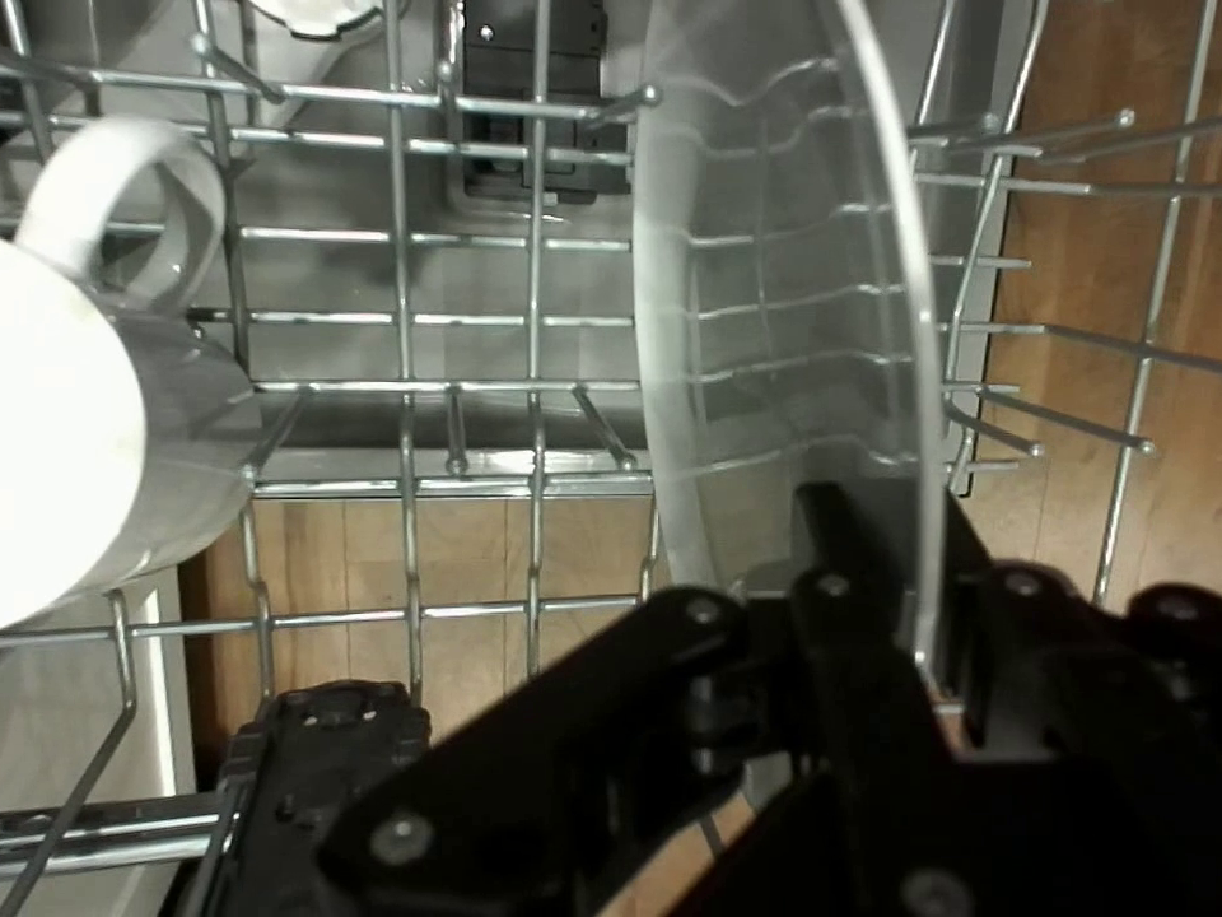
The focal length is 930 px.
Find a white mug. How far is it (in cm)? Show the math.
Pixel: (75, 415)
Edges: (77, 134), (77, 594)
Apparent size = 594 - 134 = 460 px
Real size ≈ 9.7 cm
Distance from the camera = focal length * real size / apparent size = 930 * 9.7 / 460 = 19.6 cm
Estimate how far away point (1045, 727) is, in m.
0.107
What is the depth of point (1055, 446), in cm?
109.6
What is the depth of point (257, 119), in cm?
28.2
